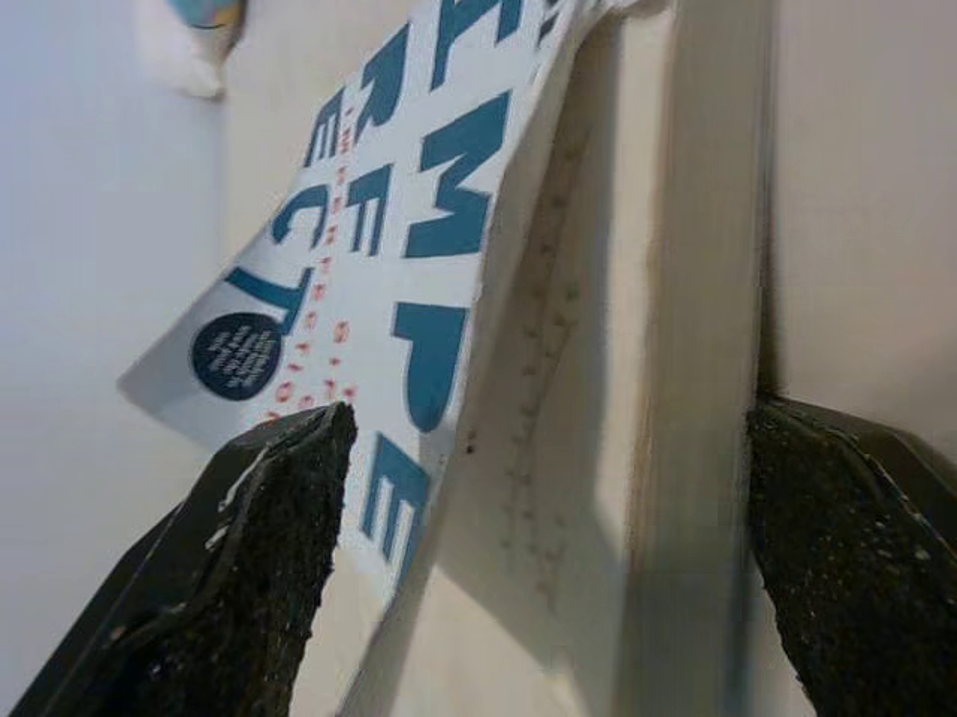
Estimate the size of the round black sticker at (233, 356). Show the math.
Real size ≈ 2.8 cm
Edge pixels: (192, 356), (280, 356)
Apparent size = 280 − 192 = 88 px
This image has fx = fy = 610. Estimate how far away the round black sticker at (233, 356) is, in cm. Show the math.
Distance = focal length × real size ÷ apparent size = 610 × 2.8 ÷ 88 = 19.4 cm
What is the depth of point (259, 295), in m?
0.218
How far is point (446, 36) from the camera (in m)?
0.132
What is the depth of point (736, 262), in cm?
9.5
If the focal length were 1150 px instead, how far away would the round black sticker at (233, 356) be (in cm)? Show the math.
Distance = focal length × real size ÷ apparent size = 1150 × 2.8 ÷ 88 = 36.6 cm
